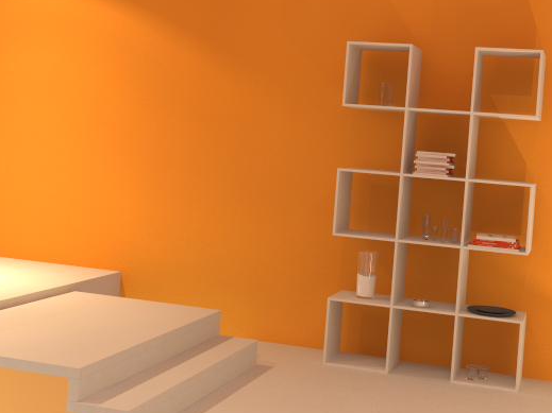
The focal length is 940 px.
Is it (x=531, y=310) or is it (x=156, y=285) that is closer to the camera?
(x=531, y=310)

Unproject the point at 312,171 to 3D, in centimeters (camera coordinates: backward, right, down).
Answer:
(-626, 24, -23)

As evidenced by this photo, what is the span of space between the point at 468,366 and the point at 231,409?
5.42 ft

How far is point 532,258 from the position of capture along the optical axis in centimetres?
583

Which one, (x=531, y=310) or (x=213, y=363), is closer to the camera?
(x=213, y=363)

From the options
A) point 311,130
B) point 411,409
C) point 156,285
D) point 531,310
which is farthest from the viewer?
point 156,285

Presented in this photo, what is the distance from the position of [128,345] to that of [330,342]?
1623 mm

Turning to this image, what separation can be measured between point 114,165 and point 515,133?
279 centimetres

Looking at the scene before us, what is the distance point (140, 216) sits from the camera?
667 cm

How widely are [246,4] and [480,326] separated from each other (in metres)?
2.63

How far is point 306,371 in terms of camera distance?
5695 mm

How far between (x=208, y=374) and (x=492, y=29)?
2750 mm

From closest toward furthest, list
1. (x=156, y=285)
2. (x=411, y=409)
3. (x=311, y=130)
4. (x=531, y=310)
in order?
(x=411, y=409) < (x=531, y=310) < (x=311, y=130) < (x=156, y=285)

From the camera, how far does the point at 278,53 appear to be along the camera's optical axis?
630 centimetres

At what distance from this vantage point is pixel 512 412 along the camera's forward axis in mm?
5085

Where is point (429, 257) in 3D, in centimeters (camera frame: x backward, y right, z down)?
(-604, 98, 33)

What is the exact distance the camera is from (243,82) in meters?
6.39

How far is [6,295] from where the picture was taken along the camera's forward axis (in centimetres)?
556

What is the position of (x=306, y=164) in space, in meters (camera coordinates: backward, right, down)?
(-6.27, 0.21, -0.28)

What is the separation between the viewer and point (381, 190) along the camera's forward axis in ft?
20.1

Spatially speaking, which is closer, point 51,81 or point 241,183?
point 241,183

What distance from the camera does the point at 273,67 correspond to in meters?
6.31

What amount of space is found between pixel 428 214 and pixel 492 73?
988mm
